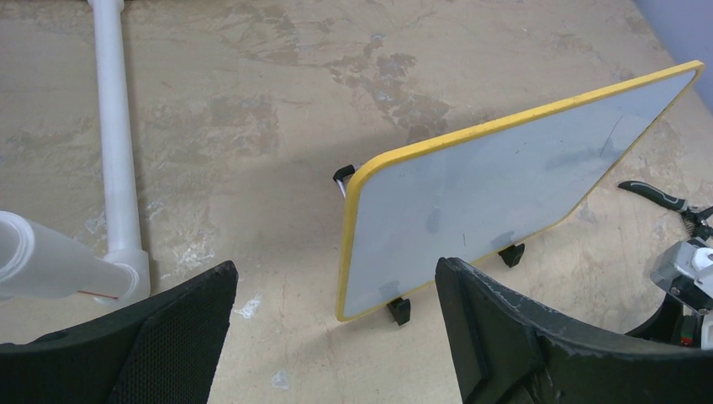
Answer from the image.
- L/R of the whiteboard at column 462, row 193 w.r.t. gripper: Right
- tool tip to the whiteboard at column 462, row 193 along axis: 8 centimeters
